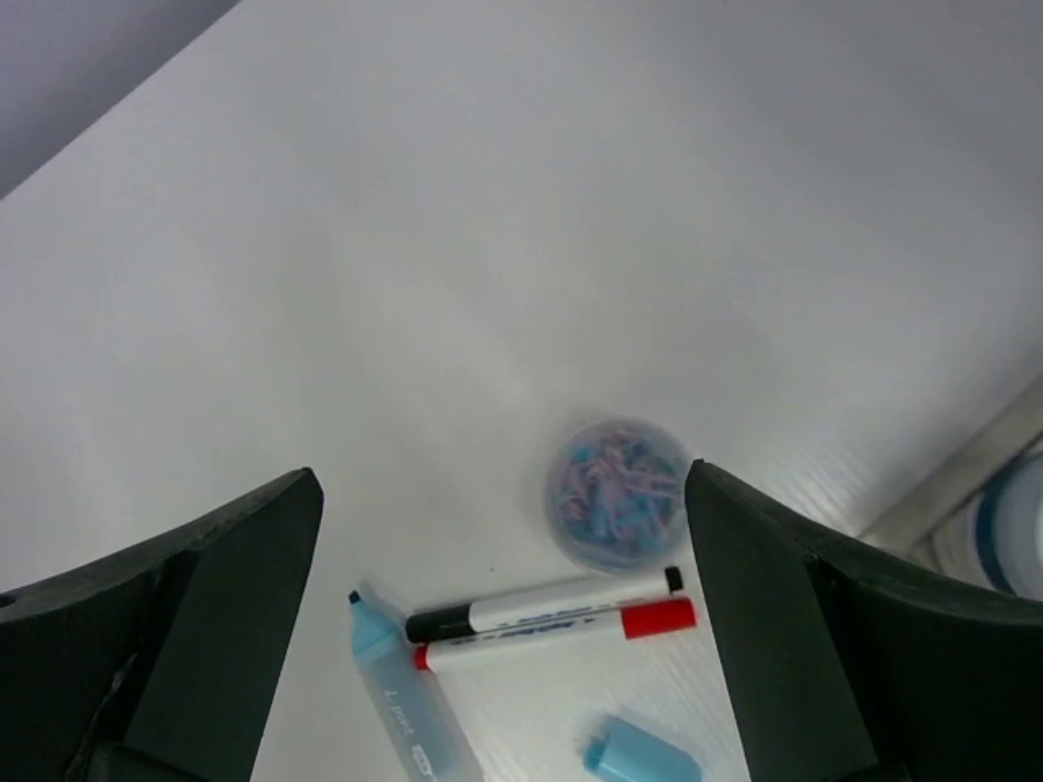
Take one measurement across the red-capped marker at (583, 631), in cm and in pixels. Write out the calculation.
Physical size ≈ 12.0 cm
Edges: (414, 662), (693, 612)
Apparent size = √((693 − 414)² + (662 − 612)²) = 283 px
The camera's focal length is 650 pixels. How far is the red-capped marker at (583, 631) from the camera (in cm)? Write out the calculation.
Distance from the camera = focal length × physical size / apparent size = 650 × 12.0 / 283 = 27.6 cm
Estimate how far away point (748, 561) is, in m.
0.11
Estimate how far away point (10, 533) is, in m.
0.33
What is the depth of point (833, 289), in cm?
28.5
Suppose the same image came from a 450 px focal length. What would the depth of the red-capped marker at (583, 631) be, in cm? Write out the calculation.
Distance from the camera = focal length × physical size / apparent size = 450 × 12.0 / 283 = 19.1 cm
